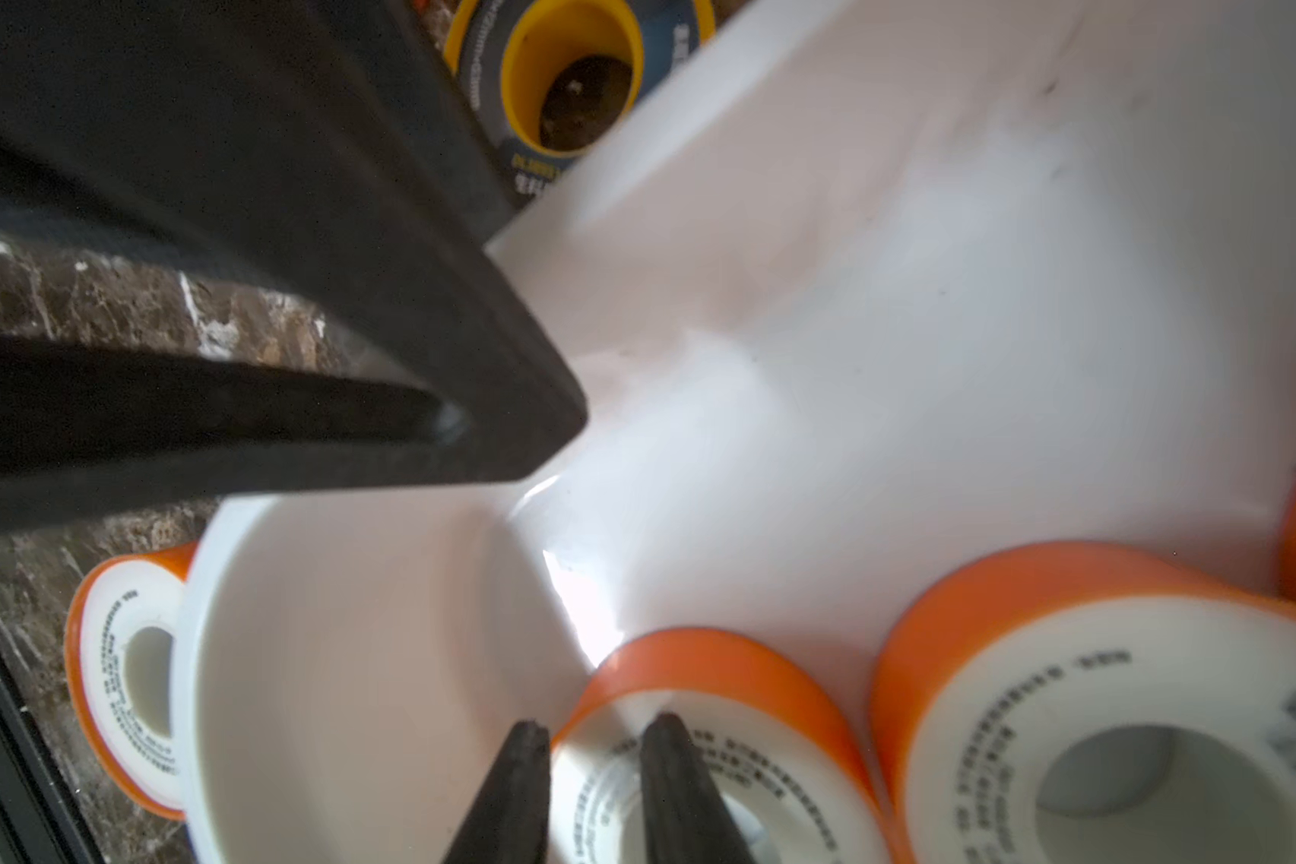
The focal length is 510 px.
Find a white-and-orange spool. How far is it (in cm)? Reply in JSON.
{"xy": [128, 596], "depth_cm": 14.5}
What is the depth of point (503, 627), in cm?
13.1
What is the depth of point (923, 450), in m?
0.10
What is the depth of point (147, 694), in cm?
15.3
